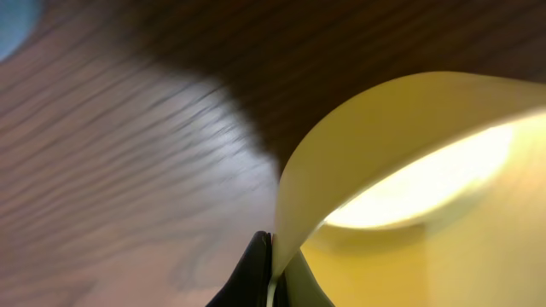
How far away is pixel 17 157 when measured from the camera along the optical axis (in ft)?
0.335

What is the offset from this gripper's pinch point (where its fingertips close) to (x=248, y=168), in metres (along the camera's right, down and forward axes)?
(-0.009, -0.028, 0.019)

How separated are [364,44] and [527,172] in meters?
0.097

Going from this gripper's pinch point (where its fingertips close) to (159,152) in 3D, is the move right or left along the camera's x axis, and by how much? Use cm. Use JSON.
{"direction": "left", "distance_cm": 4.2}

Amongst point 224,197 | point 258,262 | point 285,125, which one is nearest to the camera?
point 258,262

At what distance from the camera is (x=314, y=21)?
0.080m

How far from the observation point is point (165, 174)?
112 mm

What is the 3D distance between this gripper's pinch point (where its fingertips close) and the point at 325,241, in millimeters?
53

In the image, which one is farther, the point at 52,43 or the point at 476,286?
the point at 476,286

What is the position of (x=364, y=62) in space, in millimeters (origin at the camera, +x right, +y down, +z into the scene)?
(30, -29, 89)

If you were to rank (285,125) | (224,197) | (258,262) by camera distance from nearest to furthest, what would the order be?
1. (258,262)
2. (285,125)
3. (224,197)

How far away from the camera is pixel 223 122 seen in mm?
99

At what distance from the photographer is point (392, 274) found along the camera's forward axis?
13.8cm

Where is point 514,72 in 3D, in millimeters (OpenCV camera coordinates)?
(85, -28, 95)

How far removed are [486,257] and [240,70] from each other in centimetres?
14.1

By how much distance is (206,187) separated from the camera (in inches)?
4.66

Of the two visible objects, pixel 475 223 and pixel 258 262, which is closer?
pixel 258 262

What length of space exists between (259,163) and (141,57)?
56 millimetres

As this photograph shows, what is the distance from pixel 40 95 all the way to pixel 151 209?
0.199 ft

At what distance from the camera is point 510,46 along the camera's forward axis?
0.089 meters

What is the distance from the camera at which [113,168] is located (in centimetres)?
10.9

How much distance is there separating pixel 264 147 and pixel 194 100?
0.031m

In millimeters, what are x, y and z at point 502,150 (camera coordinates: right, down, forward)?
(98, -1, 116)

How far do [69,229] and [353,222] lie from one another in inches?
5.40

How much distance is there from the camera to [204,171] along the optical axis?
0.370ft

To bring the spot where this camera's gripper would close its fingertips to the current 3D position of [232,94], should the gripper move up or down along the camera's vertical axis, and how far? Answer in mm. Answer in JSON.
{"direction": "up", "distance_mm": 54}

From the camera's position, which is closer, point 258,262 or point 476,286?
point 258,262
